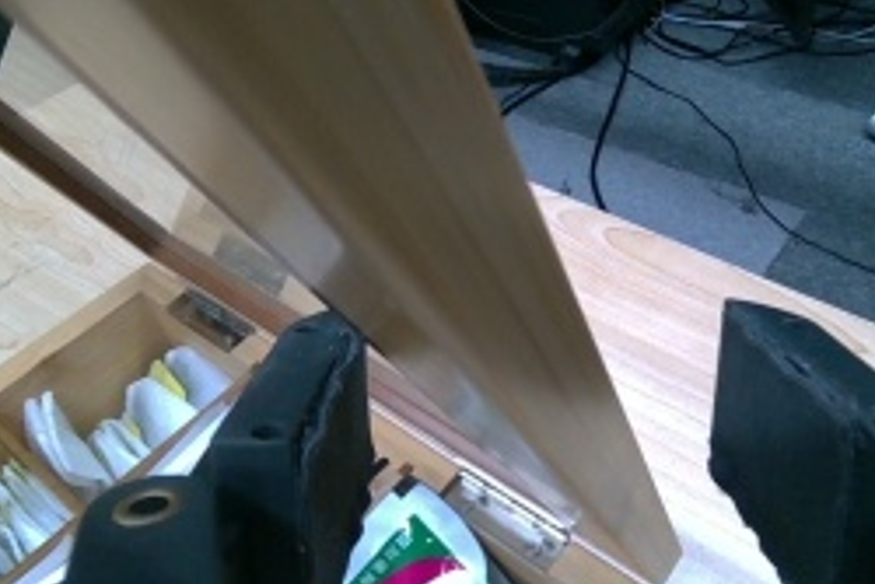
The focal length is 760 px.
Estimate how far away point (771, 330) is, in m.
0.092
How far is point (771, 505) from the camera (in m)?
0.086
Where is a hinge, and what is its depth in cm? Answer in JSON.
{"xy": [491, 505], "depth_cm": 22.2}
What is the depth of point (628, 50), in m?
1.765
